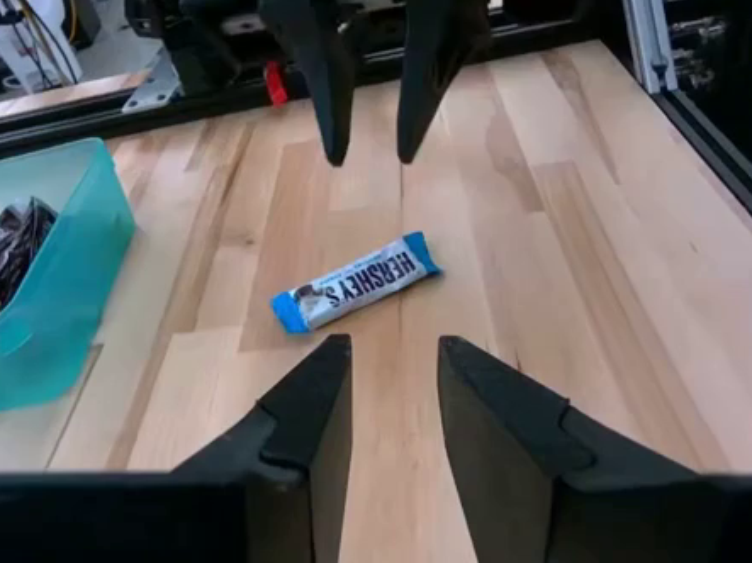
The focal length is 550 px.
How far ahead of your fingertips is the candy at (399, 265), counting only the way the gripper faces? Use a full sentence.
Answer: The approach-axis offset between the TCP and the candy at (399, 265) is 18.2 cm.
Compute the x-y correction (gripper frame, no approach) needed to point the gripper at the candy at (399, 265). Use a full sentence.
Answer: In the end effector's frame, pointing the fingers straight at the candy at (399, 265) calls for a shift of 1.8 cm right and 4.7 cm down.
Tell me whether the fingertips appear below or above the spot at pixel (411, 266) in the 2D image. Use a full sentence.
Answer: The fingertips appear below the spot at pixel (411, 266) in the 2D image.
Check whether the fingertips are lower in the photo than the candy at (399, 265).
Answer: Yes.
